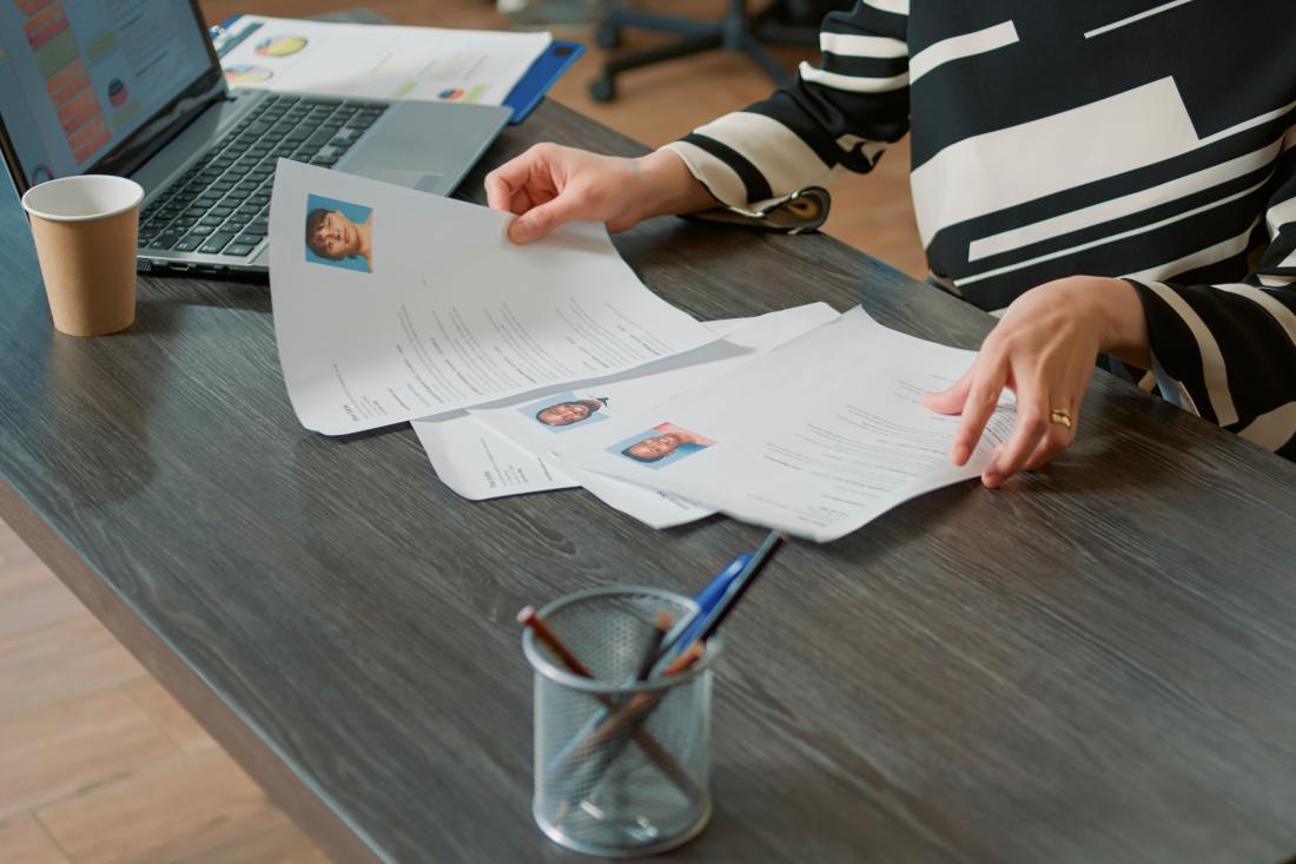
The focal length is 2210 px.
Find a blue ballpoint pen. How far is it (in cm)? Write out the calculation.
Pixel: (669, 641)
Opposite edges: (549, 769), (749, 553)
Size in pixels = sqrt((749 - 549)^2 + (769 - 553)^2) = 294 px
Actual size: about 13.3 cm
Distance = focal length * actual size / size in pixels = 2210 * 13.3 / 294 = 100.0 cm
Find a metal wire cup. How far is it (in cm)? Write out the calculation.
Pixel: (629, 752)
Opposite edges: (608, 589), (626, 856)
Size in pixels = sqrt((626 - 608)^2 + (856 - 589)^2) = 268 px
Actual size: about 11.6 cm
Distance = focal length * actual size / size in pixels = 2210 * 11.6 / 268 = 95.7 cm
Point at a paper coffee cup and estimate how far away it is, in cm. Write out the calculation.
Pixel: (87, 249)
Opposite edges: (80, 177), (94, 335)
Size in pixels = sqrt((94 - 80)^2 + (335 - 177)^2) = 159 px
Actual size: about 9.3 cm
Distance = focal length * actual size / size in pixels = 2210 * 9.3 / 159 = 129.3 cm
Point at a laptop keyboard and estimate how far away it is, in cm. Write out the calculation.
Pixel: (248, 175)
Opposite edges: (139, 246), (385, 104)
Size in pixels = sqrt((385 - 139)^2 + (246 - 104)^2) = 284 px
Actual size: about 19.0 cm
Distance = focal length * actual size / size in pixels = 2210 * 19.0 / 284 = 147.9 cm
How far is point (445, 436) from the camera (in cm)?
122.8
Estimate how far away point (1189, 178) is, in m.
1.422
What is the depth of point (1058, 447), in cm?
121.1
